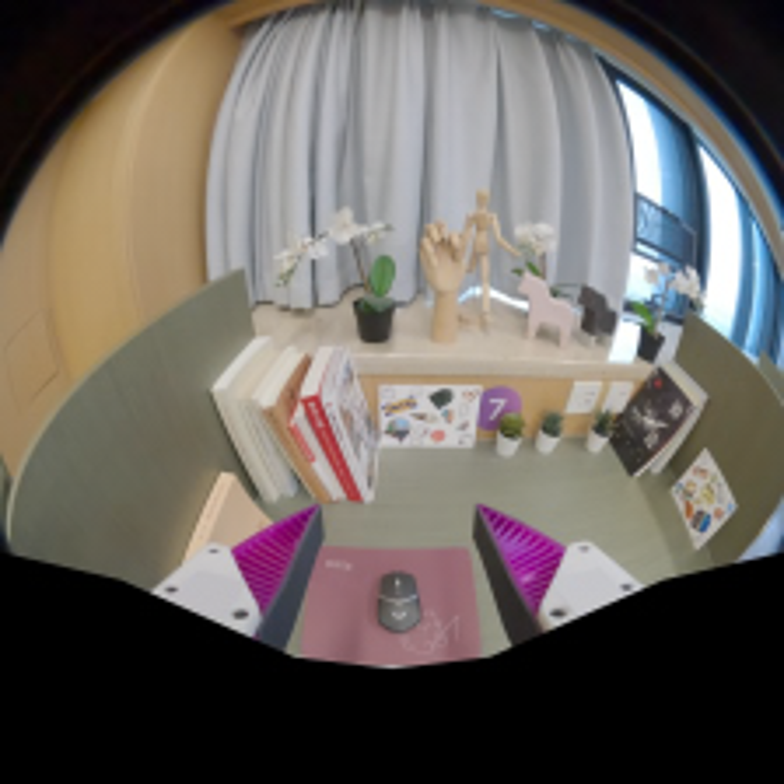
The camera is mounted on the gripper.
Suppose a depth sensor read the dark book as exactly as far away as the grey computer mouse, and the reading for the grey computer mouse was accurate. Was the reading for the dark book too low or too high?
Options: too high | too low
too low
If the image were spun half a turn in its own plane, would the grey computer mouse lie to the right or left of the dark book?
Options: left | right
right
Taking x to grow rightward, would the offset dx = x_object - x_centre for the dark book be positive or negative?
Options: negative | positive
positive
